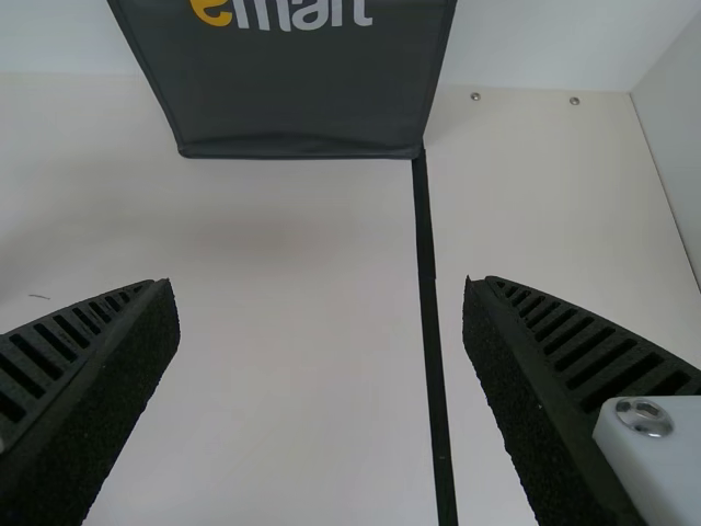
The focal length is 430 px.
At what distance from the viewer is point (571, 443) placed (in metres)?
0.064

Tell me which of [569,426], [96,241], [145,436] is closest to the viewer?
[569,426]

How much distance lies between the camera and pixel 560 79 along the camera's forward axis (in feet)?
1.930

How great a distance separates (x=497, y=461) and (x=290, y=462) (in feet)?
0.627

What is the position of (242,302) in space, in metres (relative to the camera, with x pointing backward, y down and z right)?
(-0.450, 0.042, -0.114)

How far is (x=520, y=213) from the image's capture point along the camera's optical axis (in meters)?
0.514

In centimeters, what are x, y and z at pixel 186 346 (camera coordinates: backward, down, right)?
(-42.8, 8.4, -16.4)

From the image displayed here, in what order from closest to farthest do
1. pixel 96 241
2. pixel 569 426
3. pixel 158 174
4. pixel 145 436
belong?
pixel 569 426 < pixel 145 436 < pixel 96 241 < pixel 158 174

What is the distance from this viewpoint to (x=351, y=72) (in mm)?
410

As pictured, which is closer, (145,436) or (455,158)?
(145,436)

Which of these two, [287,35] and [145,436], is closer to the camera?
[287,35]

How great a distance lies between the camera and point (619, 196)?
53.2 centimetres

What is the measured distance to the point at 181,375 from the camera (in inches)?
16.39

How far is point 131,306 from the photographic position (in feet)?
0.320

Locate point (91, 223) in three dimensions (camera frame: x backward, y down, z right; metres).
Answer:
(-0.483, -0.045, -0.294)

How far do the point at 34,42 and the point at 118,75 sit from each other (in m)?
0.095

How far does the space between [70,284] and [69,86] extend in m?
0.293

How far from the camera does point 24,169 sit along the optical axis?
0.509m

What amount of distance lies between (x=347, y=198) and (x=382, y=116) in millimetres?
101

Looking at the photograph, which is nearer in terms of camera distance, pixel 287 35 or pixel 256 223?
pixel 287 35

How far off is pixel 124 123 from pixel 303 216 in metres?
0.270

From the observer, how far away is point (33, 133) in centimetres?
53.2

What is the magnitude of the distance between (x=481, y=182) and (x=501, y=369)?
474mm
